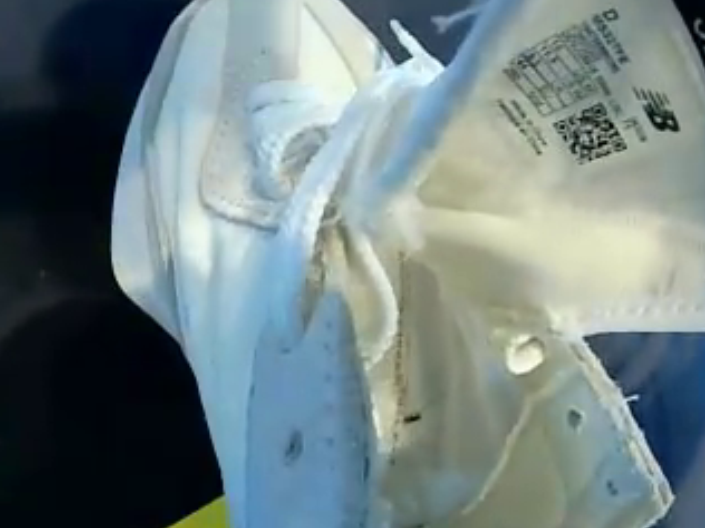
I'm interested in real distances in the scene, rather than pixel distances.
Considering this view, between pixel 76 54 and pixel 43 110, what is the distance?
0.033 meters

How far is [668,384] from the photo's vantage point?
0.878ft

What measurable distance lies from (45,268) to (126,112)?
73 mm

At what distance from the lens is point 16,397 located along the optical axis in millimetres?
127

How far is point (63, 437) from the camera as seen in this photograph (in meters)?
0.130

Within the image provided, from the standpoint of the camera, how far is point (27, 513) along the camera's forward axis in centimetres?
11.6

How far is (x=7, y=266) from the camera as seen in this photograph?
0.137m

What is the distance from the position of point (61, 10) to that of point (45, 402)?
0.182 meters

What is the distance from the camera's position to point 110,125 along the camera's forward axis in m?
0.167

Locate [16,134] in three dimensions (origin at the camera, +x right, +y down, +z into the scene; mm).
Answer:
(-132, -57, 150)

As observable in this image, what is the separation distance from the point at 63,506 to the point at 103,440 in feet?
0.097

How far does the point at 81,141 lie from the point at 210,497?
146mm

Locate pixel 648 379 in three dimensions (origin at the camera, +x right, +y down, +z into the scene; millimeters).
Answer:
(196, 68, 257)

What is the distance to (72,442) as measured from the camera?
13.1cm

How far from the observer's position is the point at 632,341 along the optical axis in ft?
0.841

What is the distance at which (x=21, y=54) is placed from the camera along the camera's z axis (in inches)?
6.26

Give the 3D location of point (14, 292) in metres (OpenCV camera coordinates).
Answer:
(-0.119, 0.008, 0.136)

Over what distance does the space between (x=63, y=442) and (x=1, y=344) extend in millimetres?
42
